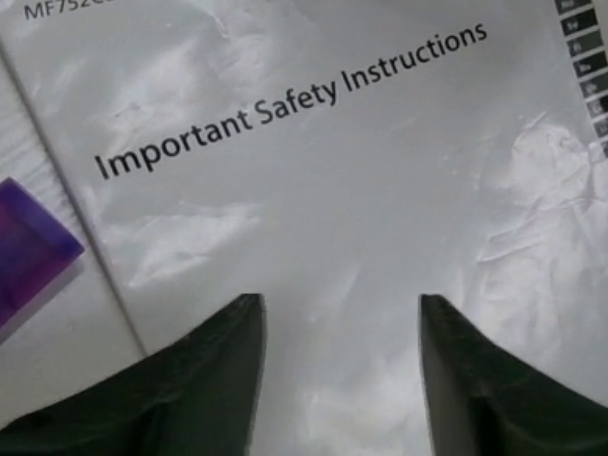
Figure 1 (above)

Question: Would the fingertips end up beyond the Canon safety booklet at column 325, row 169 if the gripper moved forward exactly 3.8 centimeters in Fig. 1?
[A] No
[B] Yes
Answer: [A]

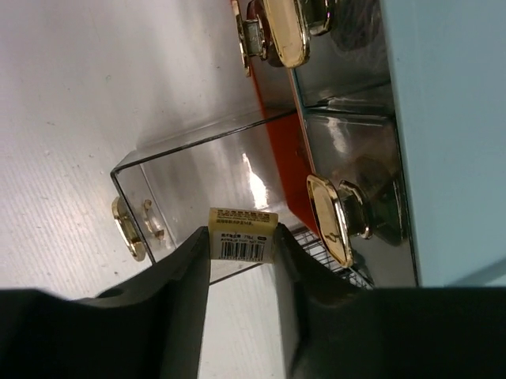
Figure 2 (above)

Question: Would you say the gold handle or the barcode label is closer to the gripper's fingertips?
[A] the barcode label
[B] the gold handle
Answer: [A]

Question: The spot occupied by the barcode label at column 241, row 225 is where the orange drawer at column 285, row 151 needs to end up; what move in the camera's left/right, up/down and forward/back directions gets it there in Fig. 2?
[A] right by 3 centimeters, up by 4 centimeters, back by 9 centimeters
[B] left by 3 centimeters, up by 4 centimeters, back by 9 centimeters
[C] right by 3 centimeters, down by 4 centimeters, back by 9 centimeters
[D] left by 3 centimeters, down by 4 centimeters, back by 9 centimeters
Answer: [D]

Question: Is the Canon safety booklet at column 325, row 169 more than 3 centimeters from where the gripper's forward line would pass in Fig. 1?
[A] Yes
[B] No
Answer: [B]

